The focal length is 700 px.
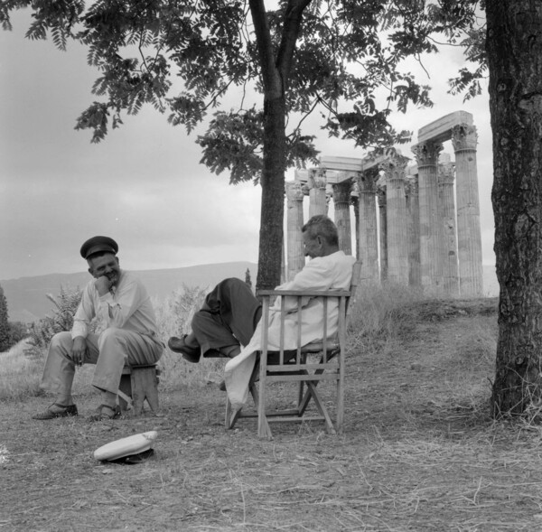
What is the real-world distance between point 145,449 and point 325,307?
1.57m

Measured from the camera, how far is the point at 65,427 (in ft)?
18.7

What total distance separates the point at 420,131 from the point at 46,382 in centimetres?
2316

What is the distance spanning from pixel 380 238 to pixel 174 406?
1313 inches

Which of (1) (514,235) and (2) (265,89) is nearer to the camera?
(1) (514,235)

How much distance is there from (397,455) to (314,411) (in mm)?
2308

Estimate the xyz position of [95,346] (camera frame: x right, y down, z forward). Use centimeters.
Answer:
(-159, 73, 639)

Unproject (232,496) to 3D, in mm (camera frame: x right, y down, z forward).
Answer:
(-185, 1109, 3393)

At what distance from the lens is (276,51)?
33.2ft

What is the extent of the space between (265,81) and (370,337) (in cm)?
439

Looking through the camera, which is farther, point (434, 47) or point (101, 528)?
point (434, 47)

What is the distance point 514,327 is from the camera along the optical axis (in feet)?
15.7

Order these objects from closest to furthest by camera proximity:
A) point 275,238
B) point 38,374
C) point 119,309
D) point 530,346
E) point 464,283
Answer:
1. point 530,346
2. point 119,309
3. point 275,238
4. point 38,374
5. point 464,283

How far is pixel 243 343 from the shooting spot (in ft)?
17.7

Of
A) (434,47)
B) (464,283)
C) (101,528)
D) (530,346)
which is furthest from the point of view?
(464,283)

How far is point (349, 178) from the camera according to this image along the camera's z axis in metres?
35.3

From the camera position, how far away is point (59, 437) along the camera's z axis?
5.29 meters

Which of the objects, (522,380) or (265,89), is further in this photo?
(265,89)

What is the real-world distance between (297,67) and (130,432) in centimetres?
592

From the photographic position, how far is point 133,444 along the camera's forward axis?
415 centimetres

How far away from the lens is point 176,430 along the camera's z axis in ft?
17.8

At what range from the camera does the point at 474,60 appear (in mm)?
9359

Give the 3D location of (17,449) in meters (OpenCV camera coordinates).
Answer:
(-1.78, 1.29, 4.95)
